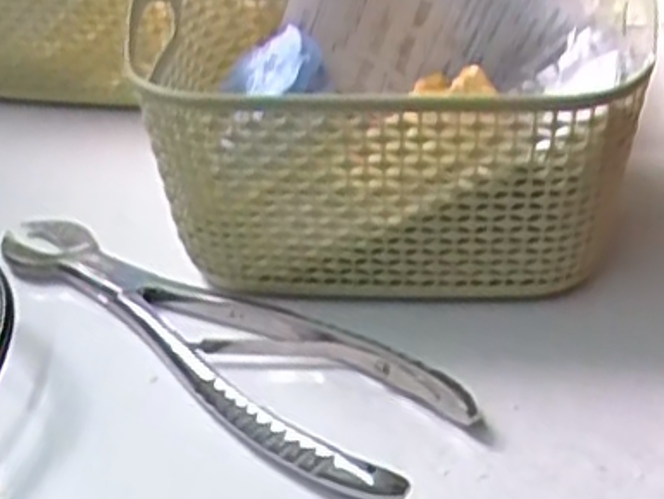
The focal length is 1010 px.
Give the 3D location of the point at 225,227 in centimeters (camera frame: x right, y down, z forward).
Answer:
(-3.5, -0.7, 33.4)

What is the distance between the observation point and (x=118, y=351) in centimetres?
34.6

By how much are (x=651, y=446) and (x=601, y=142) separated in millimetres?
92

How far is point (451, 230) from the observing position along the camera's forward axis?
32.4 cm

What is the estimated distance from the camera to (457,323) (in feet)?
1.113

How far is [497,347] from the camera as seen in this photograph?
329 mm

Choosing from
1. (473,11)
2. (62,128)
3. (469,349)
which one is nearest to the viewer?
(469,349)

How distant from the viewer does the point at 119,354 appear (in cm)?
34.5

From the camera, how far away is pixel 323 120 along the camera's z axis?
0.300 m

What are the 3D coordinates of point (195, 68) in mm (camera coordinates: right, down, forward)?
(-53, -70, 393)

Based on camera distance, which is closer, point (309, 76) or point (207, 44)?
point (309, 76)

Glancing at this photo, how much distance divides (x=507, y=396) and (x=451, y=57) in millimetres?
153

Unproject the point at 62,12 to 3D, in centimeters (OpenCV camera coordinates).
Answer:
(-11.6, -10.2, 44.3)

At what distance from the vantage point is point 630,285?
34.1 cm

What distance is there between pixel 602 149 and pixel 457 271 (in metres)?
0.062

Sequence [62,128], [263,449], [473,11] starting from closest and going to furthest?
[263,449] < [473,11] < [62,128]

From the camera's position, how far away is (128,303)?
349 millimetres

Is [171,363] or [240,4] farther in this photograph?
[240,4]

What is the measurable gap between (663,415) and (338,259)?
0.114 metres

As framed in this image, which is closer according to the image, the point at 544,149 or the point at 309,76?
the point at 544,149

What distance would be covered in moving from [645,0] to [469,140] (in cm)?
13.5

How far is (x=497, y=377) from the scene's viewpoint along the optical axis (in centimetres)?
31.7

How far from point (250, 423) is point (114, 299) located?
0.081m
